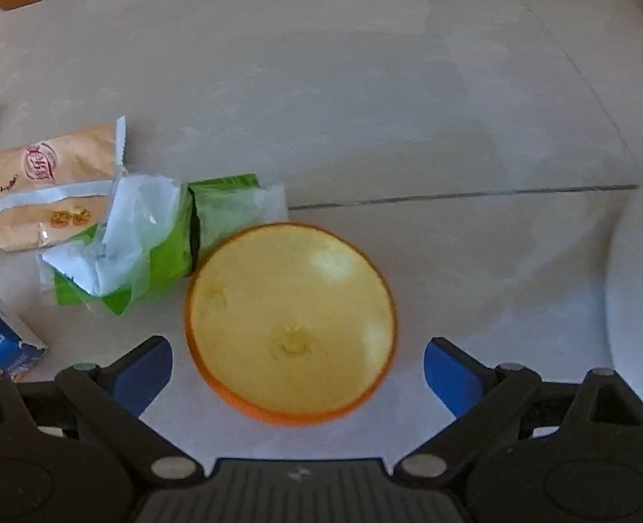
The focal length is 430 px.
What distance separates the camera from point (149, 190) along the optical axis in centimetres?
12.1

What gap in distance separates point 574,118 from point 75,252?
0.330 m

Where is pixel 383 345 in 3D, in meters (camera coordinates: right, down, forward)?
(0.022, 0.029, 0.143)

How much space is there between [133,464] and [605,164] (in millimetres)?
324

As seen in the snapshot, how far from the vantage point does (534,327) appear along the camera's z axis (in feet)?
0.643

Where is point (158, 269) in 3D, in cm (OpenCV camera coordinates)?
(-5.2, 0.3, 12.8)

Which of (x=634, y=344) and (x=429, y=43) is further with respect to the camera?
(x=429, y=43)

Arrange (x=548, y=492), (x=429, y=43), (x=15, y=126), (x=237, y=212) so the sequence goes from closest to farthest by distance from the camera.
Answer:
1. (x=548, y=492)
2. (x=237, y=212)
3. (x=15, y=126)
4. (x=429, y=43)

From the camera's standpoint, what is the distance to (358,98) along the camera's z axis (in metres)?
0.244

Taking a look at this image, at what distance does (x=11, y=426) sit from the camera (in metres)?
0.058

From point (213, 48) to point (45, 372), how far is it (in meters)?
0.224

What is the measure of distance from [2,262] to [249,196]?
0.469ft

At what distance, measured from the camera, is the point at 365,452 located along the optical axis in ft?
0.543

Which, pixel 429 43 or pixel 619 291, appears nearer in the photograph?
pixel 619 291

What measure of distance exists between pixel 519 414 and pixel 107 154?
222 millimetres

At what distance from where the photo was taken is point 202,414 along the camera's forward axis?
164 mm

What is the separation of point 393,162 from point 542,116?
0.135 metres

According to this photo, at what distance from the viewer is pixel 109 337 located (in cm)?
17.1

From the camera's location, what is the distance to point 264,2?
28.1 cm

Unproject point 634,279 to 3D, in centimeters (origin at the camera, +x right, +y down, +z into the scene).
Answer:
(18.1, 1.2, 19.4)

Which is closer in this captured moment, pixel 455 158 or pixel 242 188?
pixel 242 188

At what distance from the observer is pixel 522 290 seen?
0.203 meters

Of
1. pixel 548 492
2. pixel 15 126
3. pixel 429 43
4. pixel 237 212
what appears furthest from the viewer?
pixel 429 43
